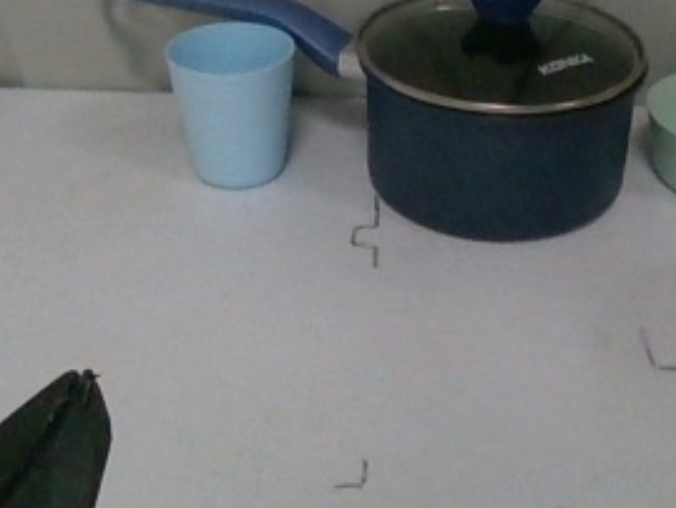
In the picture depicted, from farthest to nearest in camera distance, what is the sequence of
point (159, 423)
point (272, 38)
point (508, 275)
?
point (272, 38)
point (508, 275)
point (159, 423)

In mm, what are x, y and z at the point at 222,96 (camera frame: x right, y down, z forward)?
(-65, -90, 573)

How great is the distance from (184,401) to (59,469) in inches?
15.37

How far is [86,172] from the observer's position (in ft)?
2.103

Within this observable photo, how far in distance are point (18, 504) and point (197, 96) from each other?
50.9cm

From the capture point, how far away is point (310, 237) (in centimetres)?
57.9

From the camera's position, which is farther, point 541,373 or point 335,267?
point 335,267

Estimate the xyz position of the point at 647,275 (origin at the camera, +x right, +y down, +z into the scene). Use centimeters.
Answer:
(17.0, 1.2, 54.4)

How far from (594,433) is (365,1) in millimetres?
333

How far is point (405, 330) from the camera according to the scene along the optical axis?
1.679 feet

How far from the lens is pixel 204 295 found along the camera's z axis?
21.24 inches

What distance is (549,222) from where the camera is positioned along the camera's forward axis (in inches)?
22.21

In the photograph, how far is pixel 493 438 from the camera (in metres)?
0.450

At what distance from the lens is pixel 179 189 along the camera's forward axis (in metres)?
0.623

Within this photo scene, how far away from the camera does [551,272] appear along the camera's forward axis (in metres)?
0.548

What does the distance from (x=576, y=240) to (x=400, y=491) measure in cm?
21.0

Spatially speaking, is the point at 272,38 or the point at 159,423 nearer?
the point at 159,423

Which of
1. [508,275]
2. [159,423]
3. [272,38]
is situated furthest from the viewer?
[272,38]

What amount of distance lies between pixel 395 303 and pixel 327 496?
13.2 centimetres

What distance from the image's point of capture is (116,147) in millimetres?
663

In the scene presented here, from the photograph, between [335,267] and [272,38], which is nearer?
[335,267]

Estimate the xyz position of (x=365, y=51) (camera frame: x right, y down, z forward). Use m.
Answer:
(0.016, -0.116, 0.569)

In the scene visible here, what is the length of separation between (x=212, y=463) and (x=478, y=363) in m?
0.136
